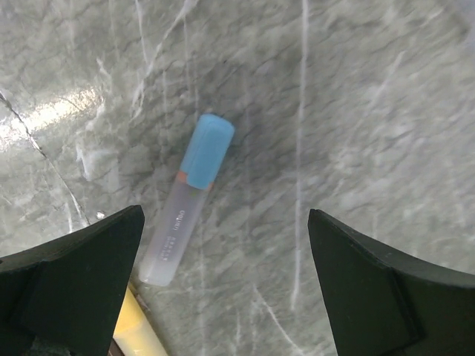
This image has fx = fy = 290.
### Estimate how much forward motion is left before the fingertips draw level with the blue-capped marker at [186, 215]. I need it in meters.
0.019 m

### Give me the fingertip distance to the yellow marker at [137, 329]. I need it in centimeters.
11.3 cm

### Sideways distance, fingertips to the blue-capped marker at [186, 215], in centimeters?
left by 2.6 cm

